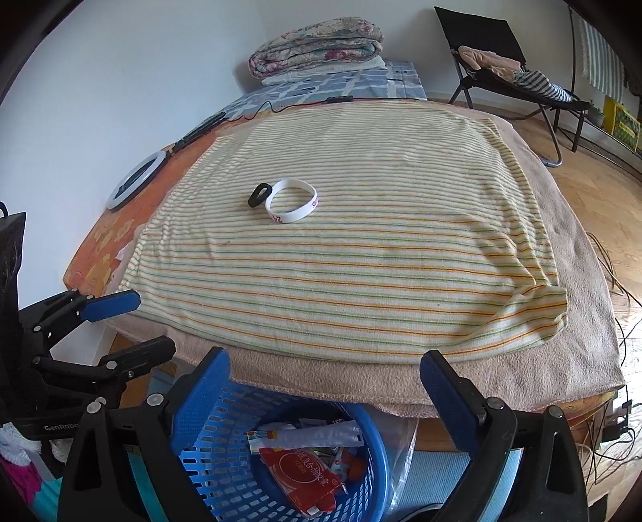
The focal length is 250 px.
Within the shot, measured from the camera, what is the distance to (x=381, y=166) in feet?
0.903

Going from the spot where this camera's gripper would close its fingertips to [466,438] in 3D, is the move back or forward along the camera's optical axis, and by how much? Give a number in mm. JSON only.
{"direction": "back", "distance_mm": 70}

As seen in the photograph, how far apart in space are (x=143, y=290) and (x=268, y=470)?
35.1 cm

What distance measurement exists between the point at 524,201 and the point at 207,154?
56.3 cm

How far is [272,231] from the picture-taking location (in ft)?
0.797

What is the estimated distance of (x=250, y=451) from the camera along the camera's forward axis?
0.327 meters

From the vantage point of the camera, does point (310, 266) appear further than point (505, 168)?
No

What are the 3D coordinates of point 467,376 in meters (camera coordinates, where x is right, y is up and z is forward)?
(0.099, -0.067, 0.139)

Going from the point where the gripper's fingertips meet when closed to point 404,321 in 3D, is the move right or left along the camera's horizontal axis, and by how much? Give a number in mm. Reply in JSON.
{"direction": "right", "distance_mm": 57}

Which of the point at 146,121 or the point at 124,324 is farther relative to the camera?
the point at 146,121

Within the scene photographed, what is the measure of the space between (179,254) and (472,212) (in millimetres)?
335

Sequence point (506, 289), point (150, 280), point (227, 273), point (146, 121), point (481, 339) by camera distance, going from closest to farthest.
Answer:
1. point (481, 339)
2. point (506, 289)
3. point (227, 273)
4. point (150, 280)
5. point (146, 121)

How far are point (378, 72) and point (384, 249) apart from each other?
1.131 meters

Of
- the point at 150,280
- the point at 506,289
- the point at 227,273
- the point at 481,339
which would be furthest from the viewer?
the point at 150,280

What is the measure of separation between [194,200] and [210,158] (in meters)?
0.167

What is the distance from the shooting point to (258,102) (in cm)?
76.4

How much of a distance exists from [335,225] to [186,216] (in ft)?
0.742

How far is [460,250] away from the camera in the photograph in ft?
0.615

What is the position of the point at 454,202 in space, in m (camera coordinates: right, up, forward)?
(0.136, 0.080, 0.221)

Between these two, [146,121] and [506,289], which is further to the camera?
[146,121]

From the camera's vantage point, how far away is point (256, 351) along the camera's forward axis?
0.184 m

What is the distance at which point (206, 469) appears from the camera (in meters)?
0.230

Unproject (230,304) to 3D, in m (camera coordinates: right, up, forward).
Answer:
(-0.083, -0.023, 0.210)

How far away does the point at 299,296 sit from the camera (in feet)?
0.653

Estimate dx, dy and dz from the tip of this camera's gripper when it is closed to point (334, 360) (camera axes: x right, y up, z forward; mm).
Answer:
(7, -20, 34)

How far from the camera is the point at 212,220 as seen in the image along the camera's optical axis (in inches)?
11.18

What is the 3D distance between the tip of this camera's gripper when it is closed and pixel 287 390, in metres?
0.063
